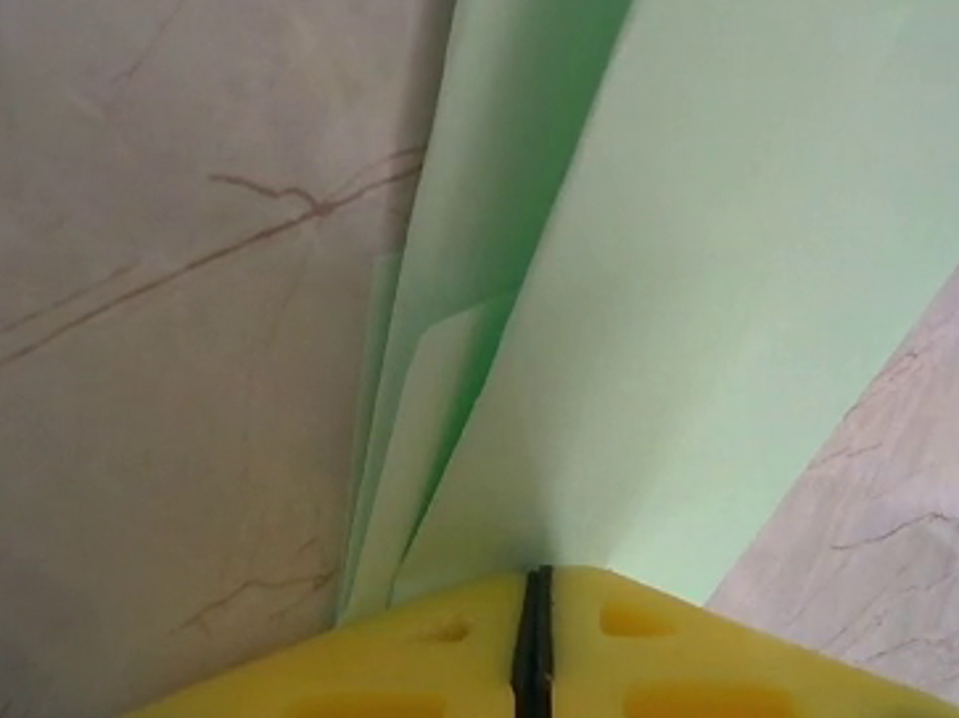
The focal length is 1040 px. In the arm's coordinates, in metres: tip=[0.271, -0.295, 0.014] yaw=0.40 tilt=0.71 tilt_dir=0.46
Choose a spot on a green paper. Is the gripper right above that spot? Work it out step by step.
Green paper: pixel (817, 109)
Going straight down, the gripper lands at: (520, 616)
Error right in the picture ~ 0.035 m
Error up in the picture ~ 0.042 m
Picture right, in the arm's axes = (cos(yaw), sin(yaw)) = (cos(0.40), sin(0.40)) = (0.921, 0.389)
Picture up, in the arm's axes = (-sin(yaw), cos(yaw)) = (-0.389, 0.921)
Move = error right * picture right + error up * picture up = 0.035 * (0.921, 0.389) + 0.042 * (-0.389, 0.921) = (0.016, 0.052) m
Goal = tip + move = (0.271, -0.295) + (0.016, 0.052) = (0.287, -0.243) m
Distance to move = sqrt(0.016**2 + 0.052**2) = 0.054 m
Lined up (within 0.02 m)? 0.054 >= 0.02, so no
